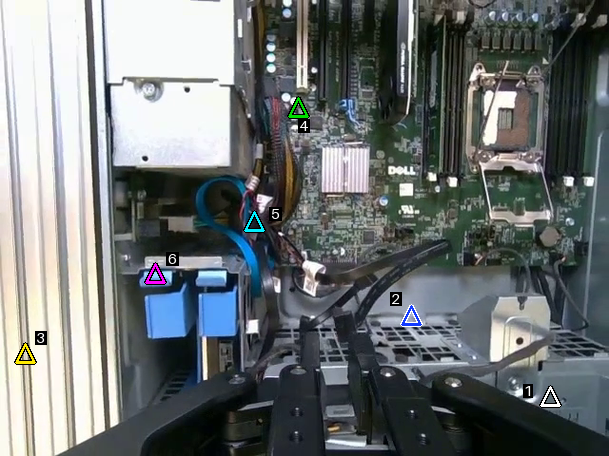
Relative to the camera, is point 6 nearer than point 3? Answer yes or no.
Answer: Yes
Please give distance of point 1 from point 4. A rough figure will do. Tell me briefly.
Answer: Looks like 13 inches.
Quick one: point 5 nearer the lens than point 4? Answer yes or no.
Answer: Yes
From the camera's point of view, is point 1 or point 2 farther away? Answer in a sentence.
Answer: Point 2 is the more distant one.
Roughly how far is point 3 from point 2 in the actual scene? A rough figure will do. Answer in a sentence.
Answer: It's about 15 inches.
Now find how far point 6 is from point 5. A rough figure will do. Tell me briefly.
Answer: Approximately 3 inches.
